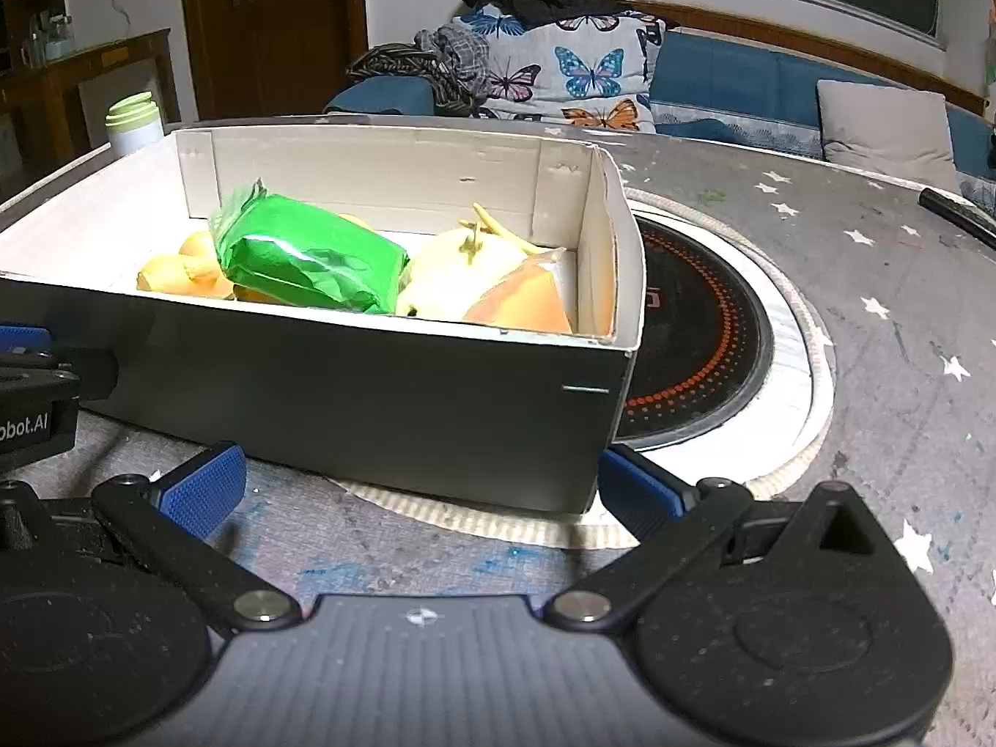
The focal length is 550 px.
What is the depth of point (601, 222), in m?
0.24
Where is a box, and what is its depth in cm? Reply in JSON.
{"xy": [448, 410], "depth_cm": 15.1}
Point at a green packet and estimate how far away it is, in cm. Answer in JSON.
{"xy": [284, 248], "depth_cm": 17.3}
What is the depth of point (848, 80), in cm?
136.7
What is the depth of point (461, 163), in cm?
30.1
